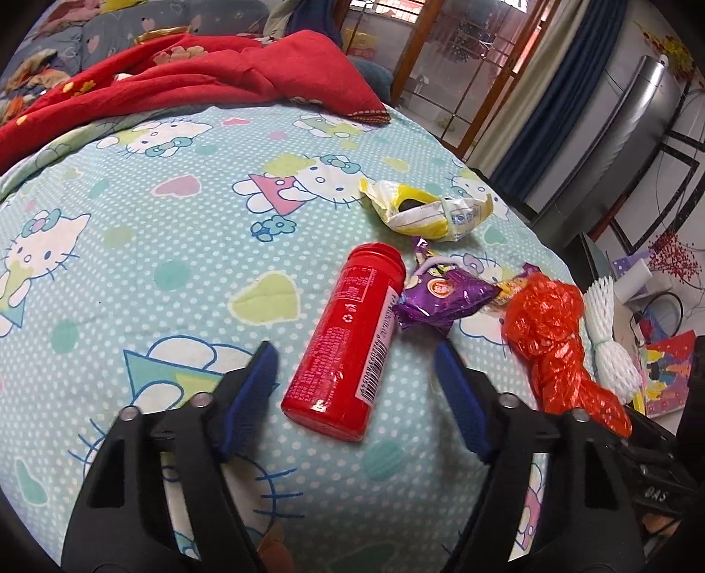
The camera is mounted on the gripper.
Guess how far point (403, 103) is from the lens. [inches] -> 82 inches
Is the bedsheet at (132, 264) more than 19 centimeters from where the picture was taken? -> no
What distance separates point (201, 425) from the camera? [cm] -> 6 centimeters
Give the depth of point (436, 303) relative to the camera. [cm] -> 12 centimeters
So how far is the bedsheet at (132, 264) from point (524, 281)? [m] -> 0.27 meters
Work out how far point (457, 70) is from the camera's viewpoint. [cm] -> 162 centimeters
